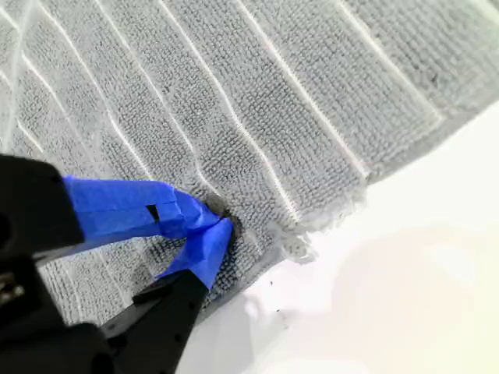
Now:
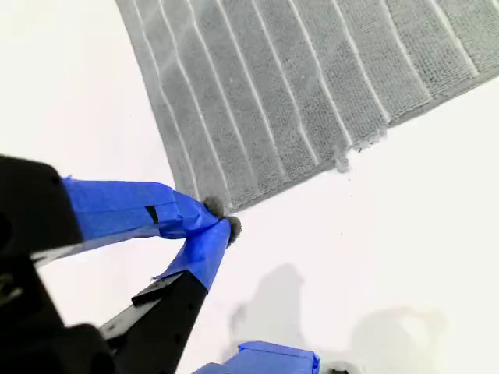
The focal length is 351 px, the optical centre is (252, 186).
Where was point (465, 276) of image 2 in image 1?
out of view
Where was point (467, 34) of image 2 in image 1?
out of view
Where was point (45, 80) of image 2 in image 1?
out of view
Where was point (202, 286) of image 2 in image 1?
on the gripper
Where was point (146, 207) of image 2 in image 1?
on the gripper
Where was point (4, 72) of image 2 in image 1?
out of view
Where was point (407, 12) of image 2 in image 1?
out of view
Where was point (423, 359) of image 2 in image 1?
out of view
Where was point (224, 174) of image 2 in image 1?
hidden
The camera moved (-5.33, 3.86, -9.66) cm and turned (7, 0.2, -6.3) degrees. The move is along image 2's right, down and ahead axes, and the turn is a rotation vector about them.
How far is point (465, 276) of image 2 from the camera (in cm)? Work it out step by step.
Same point in image 1: out of view, so can't triangulate
Estimated depth ~ 19.3 cm
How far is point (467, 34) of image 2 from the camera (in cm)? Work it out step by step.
Same point in image 1: out of view, so can't triangulate
Estimated depth ~ 19.0 cm
